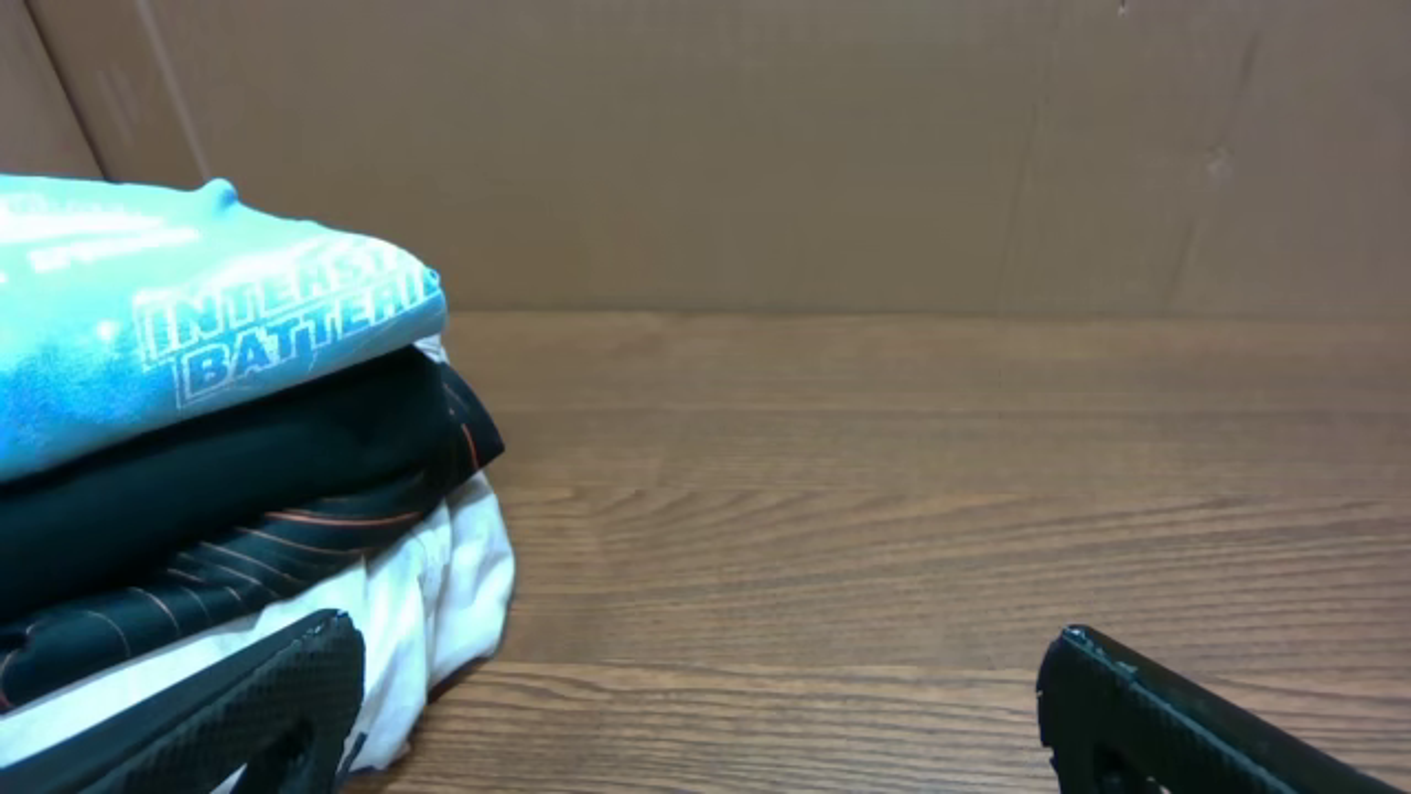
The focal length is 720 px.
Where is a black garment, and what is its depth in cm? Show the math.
Pixel: (311, 442)
Opposite edges: (193, 420), (230, 527)
Apparent span = sqrt((230 - 193)**2 + (527 - 420)**2) = 113 px
Actual span ~ 3.8 cm
Depth = focal length * actual span / apparent span = 720 * 3.8 / 113 = 24.2 cm
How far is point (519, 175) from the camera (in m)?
0.575
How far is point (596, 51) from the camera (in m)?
0.526
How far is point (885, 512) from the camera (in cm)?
38.7
